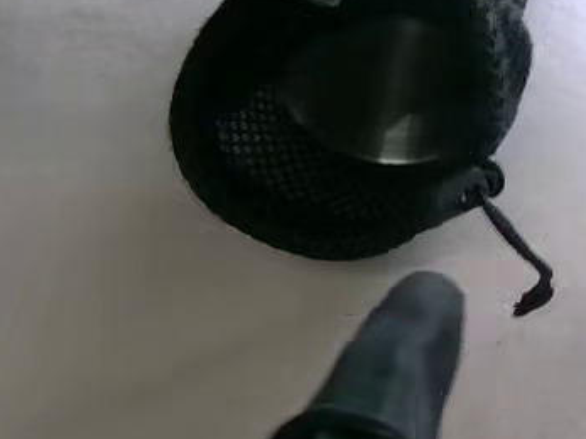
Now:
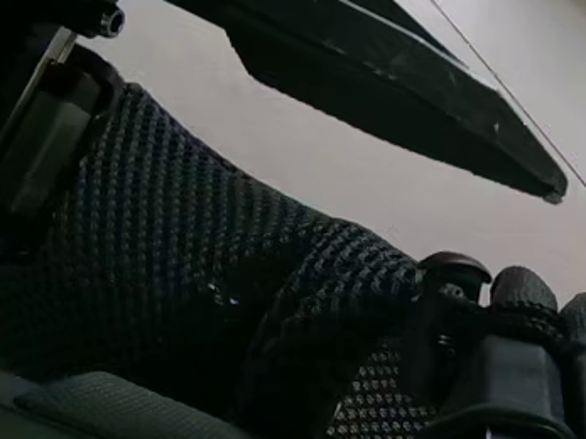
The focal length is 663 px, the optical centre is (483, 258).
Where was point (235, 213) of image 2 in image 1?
moved
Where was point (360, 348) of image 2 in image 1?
moved
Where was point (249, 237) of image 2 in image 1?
moved
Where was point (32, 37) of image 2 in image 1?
out of view
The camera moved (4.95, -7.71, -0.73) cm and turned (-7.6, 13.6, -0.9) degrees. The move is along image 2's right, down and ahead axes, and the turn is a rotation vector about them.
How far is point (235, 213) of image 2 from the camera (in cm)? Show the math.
In image 1: it moved, so can't triangulate
Estimated depth ≈ 12.6 cm
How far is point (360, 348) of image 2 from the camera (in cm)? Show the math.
In image 1: it moved, so can't triangulate
Estimated depth ≈ 11.6 cm
